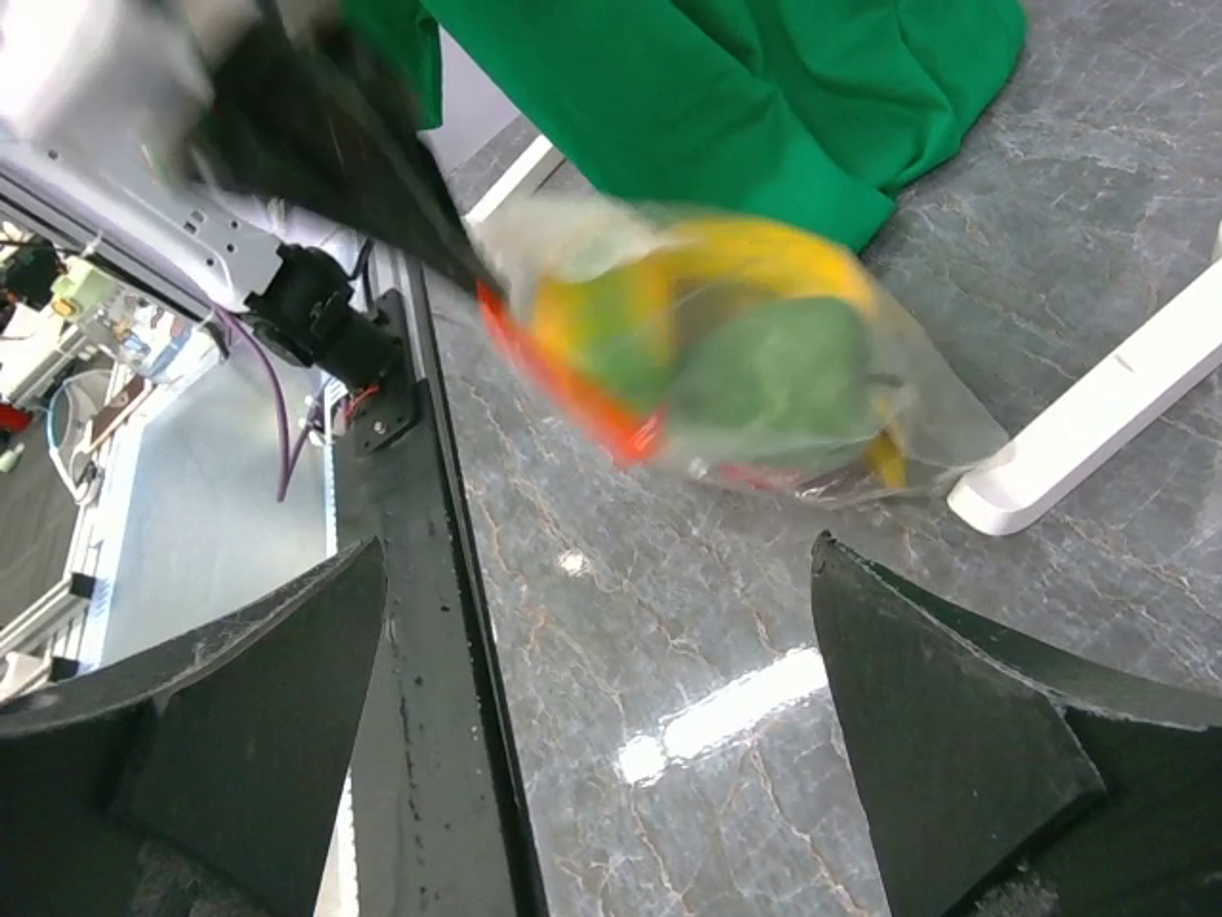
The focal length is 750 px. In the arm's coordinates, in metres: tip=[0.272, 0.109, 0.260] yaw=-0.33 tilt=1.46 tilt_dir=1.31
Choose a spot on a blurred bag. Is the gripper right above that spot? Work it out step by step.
Blurred bag: at (745, 365)
Going straight down, the gripper lands at: (893, 766)
Error right in the picture ≈ 0.002 m
Error up in the picture ≈ 0.127 m
Picture right, in the arm's axes = (cos(yaw), sin(yaw)) = (cos(-0.33), sin(-0.33)) = (0.946, -0.324)
Picture up, in the arm's axes = (-sin(yaw), cos(yaw)) = (0.324, 0.946)
Move = error right × picture right + error up × picture up = 0.002 × (0.946, -0.324) + 0.127 × (0.324, 0.946) = (0.043, 0.119) m
New position = tip + move = (0.272, 0.109) + (0.043, 0.119) = (0.315, 0.228) m
Distance to move = √(0.043² + 0.119²) = 0.127 m
Lined up (within 0.02 m)? 0.127 ≥ 0.02, so no
